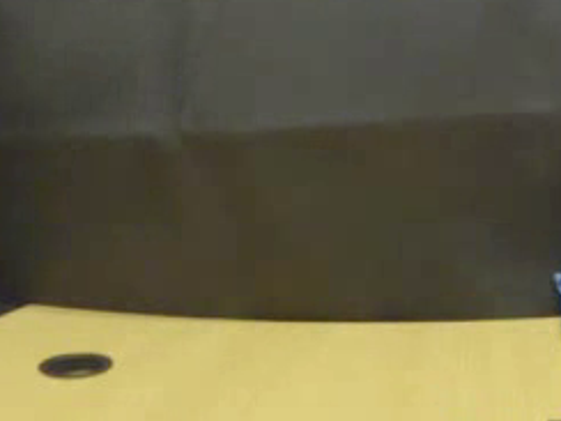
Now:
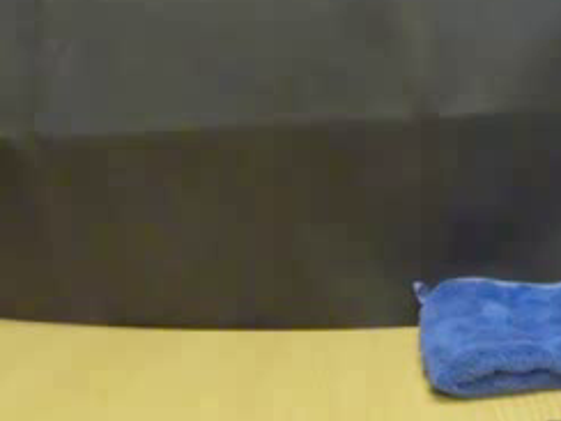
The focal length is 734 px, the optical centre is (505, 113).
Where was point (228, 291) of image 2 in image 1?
[373, 282]
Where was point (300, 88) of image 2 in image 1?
[448, 83]
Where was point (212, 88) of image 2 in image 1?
[361, 84]
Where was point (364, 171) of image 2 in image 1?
[511, 164]
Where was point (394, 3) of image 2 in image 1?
[539, 0]
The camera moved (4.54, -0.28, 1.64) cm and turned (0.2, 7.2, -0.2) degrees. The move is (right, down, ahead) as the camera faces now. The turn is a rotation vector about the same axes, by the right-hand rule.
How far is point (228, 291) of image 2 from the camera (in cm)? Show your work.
Match in image 1: (373, 282)
Lens distortion: too large to triangulate
Depth ≈ 59.0 cm
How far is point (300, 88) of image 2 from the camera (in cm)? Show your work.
Match in image 1: (448, 83)
Lens distortion: too large to triangulate
Depth ≈ 59.4 cm
